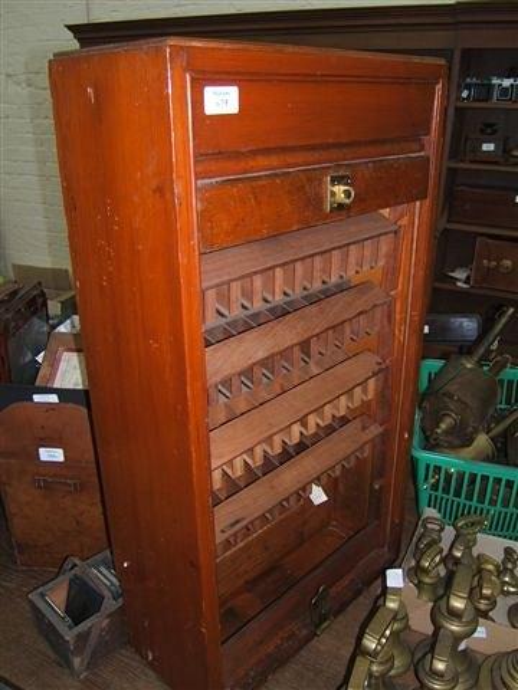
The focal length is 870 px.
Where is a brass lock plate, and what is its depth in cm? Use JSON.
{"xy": [321, 610], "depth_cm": 125.4}
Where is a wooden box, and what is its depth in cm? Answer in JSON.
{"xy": [81, 613], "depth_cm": 125.7}
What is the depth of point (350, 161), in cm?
102.6
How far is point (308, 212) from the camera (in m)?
0.98
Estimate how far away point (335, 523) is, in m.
1.37
